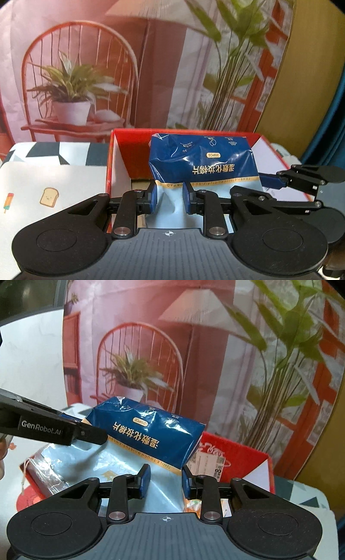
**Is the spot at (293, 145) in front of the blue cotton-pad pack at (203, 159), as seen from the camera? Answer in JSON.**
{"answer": false}

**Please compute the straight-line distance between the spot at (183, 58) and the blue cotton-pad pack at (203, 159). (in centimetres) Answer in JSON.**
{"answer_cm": 36.5}

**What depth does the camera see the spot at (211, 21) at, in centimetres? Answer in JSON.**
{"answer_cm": 34.4}

